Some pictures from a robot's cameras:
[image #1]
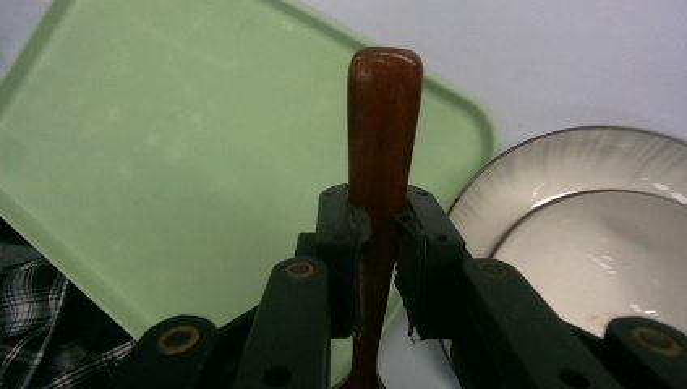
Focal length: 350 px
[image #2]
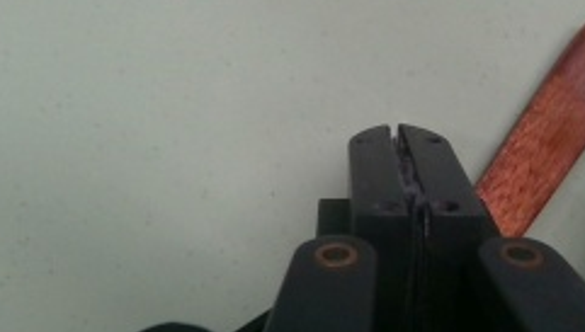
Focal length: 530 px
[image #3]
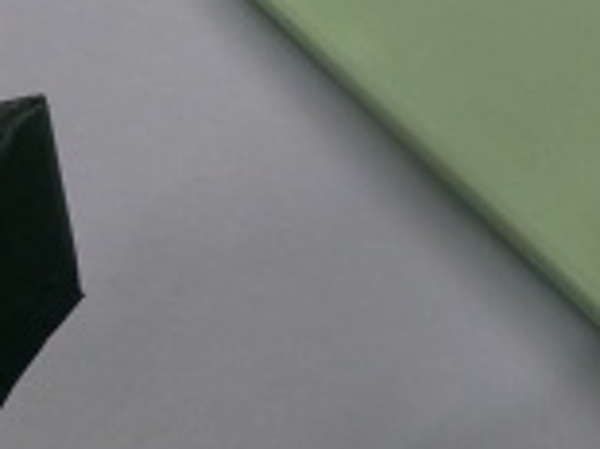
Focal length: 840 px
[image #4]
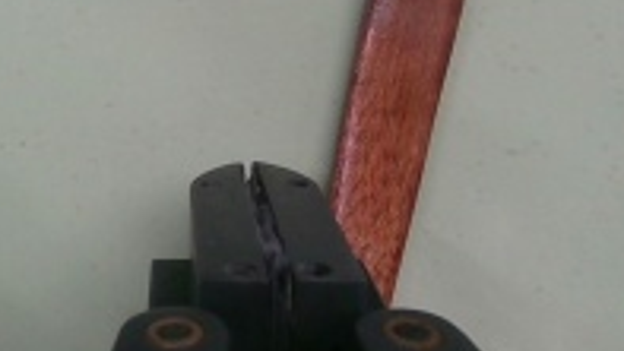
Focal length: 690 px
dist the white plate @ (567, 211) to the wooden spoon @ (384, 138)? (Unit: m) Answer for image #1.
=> 0.184 m
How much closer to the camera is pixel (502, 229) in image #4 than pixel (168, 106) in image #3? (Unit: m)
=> 0.087 m
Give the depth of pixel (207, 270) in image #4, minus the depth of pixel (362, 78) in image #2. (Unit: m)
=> -0.049 m
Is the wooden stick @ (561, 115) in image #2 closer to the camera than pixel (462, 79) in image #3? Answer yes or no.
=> Yes
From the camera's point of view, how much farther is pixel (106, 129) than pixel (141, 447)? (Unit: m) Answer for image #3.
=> 0.048 m
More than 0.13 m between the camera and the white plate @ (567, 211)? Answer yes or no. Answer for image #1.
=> Yes
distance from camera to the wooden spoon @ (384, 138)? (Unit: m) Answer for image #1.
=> 0.082 m
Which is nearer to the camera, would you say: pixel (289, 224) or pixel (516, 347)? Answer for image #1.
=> Pixel (516, 347)
